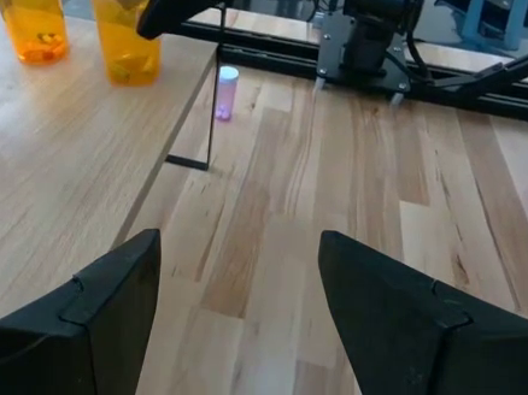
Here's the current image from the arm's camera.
Input: Is the gripper's left side, from the camera's view, the side facing the orange bottle at (31, 16)?
Output: yes
Input: To bring the orange bottle at (31, 16) within the gripper's grasp, should the gripper travel toward the camera image's left side?
Output: yes
